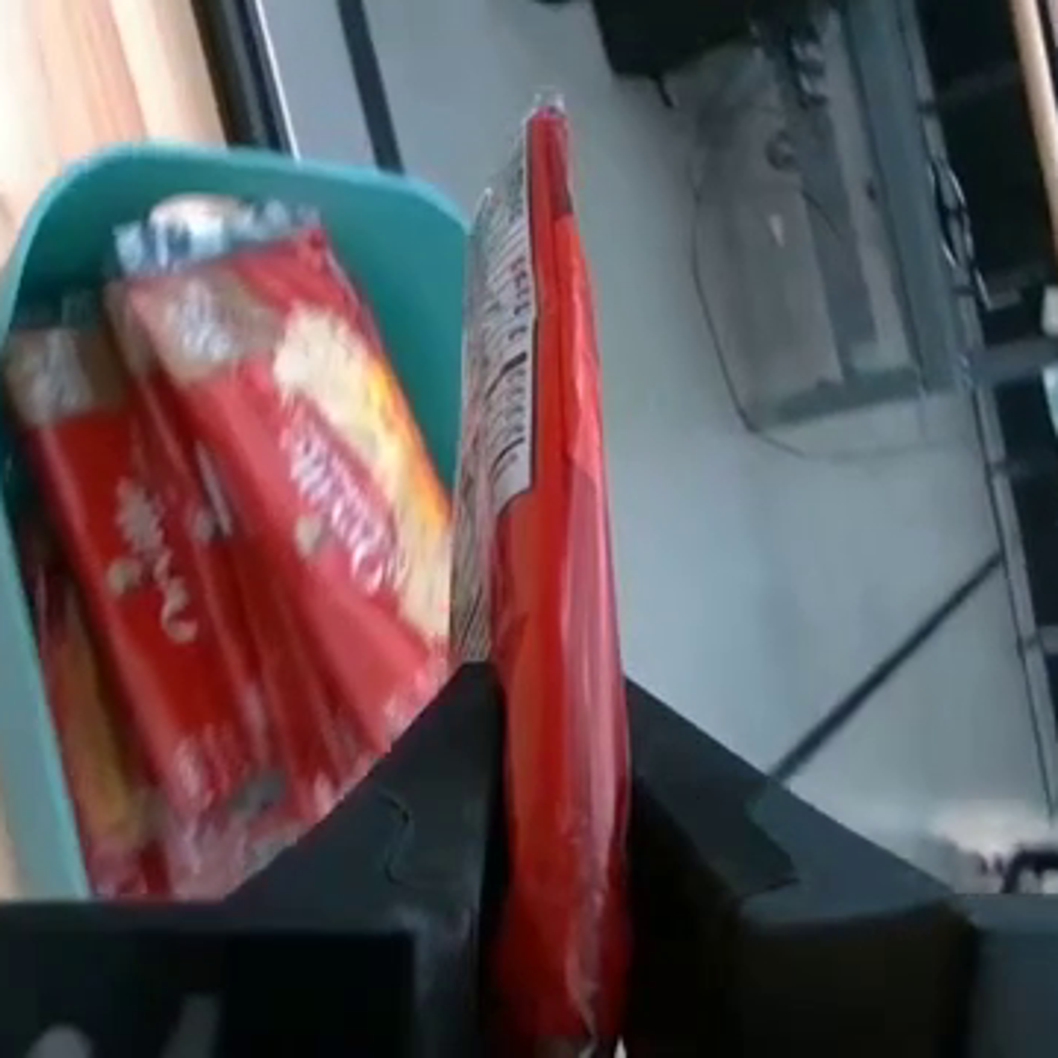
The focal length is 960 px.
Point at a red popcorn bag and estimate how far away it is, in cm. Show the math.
Pixel: (130, 527)
Opposite edges: (56, 327), (232, 794)
Span in the image = sqrt((232 - 56)^2 + (794 - 327)^2) = 499 px
Real span ≈ 15.4 cm
Distance from the camera = focal length * real span / span in the image = 960 * 15.4 / 499 = 29.6 cm
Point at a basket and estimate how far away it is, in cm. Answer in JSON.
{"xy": [398, 233], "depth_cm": 34.0}
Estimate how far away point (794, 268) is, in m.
2.762
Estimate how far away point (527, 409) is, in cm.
10.3
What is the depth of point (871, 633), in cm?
322.7
